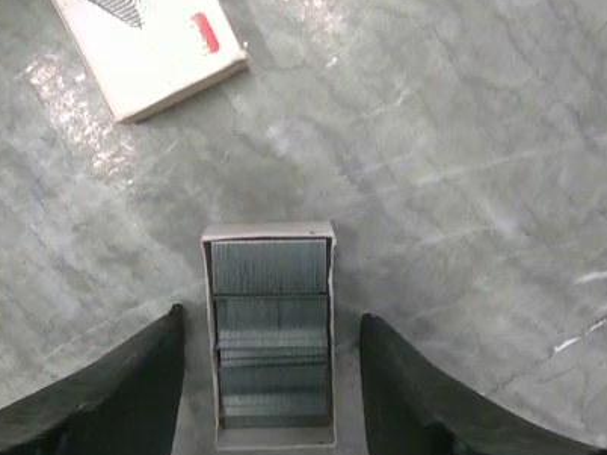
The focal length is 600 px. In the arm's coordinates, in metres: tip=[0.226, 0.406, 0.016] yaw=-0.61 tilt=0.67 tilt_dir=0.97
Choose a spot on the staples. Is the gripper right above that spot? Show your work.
Staples: at (268, 283)
Where the gripper would land: (269, 330)
Error right in the image ≈ 0.001 m
Error up in the image ≈ 0.015 m
Image right, in the arm's axes = (cos(yaw), sin(yaw)) = (cos(-0.61), sin(-0.61)) = (0.820, -0.573)
Image up, in the arm's axes = (-sin(yaw), cos(yaw)) = (0.573, 0.820)
Move = error right * image right + error up * image up = 0.001 * (0.820, -0.573) + 0.015 * (0.573, 0.820) = (0.009, 0.012) m
Goal = tip + move = (0.226, 0.406) + (0.009, 0.012) = (0.235, 0.418) m
Length of the move = sqrt(0.009^2 + 0.012^2) = 0.015 m
Lined up (within 0.02 m)? 0.015 < 0.02, so yes
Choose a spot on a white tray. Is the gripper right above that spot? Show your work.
White tray: at (268, 232)
Where the gripper would land: (269, 330)
Error right in the image ≈ 0.000 m
Error up in the image ≈ 0.026 m
Image right, in the arm's axes = (cos(yaw), sin(yaw)) = (cos(-0.61), sin(-0.61)) = (0.820, -0.573)
Image up, in the arm's axes = (-sin(yaw), cos(yaw)) = (0.573, 0.820)
Move = error right * image right + error up * image up = 0.000 * (0.820, -0.573) + 0.026 * (0.573, 0.820) = (0.015, 0.021) m
Goal = tip + move = (0.226, 0.406) + (0.015, 0.021) = (0.241, 0.427) m
Length of the move = sqrt(0.015^2 + 0.021^2) = 0.026 m
Lined up (within 0.02 m)? 0.026 >= 0.02, so no
